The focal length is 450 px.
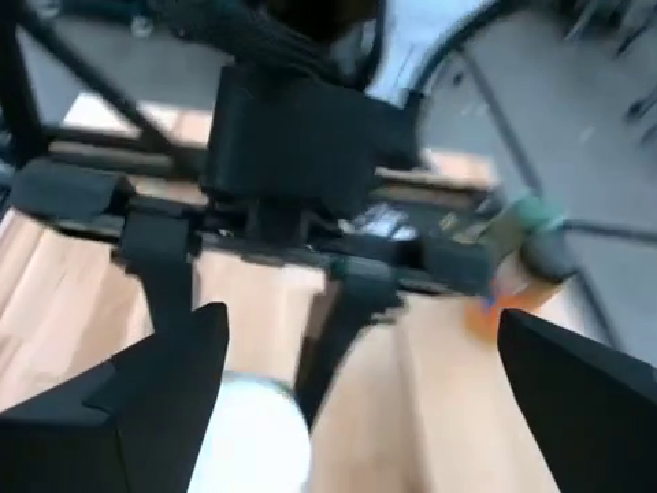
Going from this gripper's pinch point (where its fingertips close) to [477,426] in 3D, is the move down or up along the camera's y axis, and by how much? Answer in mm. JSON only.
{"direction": "down", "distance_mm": 126}

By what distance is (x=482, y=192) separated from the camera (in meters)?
0.787

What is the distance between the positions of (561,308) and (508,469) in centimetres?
19.6

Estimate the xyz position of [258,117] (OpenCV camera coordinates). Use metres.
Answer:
(-0.025, -0.047, 0.160)

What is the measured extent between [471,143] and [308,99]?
7.805ft

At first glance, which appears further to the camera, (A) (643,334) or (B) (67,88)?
(B) (67,88)

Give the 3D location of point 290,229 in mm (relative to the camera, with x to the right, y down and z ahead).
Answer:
(-14, -7, 171)

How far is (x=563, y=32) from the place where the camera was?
3936 mm

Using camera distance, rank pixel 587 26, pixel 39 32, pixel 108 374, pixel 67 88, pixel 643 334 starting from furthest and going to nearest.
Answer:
pixel 587 26
pixel 67 88
pixel 643 334
pixel 39 32
pixel 108 374

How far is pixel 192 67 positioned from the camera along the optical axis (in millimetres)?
2248

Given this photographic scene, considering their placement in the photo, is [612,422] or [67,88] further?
[67,88]

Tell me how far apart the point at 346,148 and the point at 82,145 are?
0.628 metres

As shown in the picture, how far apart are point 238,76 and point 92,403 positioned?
0.131m

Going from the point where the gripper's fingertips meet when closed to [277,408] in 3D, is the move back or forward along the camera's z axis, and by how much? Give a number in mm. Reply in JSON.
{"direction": "forward", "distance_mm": 30}

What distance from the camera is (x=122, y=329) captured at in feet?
1.631

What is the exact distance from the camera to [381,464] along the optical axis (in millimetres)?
464

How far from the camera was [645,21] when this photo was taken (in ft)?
12.019

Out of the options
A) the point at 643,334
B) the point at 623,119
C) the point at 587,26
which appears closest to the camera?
the point at 643,334

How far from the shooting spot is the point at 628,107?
3146 mm

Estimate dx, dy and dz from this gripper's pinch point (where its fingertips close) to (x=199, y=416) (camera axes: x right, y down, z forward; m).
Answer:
(-0.035, 0.015, -0.021)

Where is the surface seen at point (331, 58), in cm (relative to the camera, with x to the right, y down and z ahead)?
(0.1, -7.1, 16.7)

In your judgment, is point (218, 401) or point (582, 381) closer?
point (582, 381)

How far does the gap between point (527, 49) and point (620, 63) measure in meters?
0.933

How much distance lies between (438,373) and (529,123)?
2.659 m

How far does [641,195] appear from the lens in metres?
2.409

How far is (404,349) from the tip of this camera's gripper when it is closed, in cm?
29.9

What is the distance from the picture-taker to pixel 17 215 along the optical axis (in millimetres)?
565
